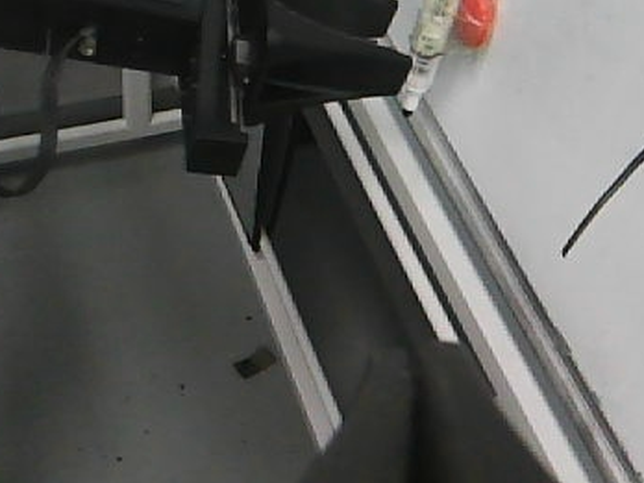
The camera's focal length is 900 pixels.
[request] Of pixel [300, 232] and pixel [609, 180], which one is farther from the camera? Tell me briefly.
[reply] Pixel [300, 232], I'd say.
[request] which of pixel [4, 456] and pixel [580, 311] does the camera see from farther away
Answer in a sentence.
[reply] Pixel [4, 456] lies farther out.
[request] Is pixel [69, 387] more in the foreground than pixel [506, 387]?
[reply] no
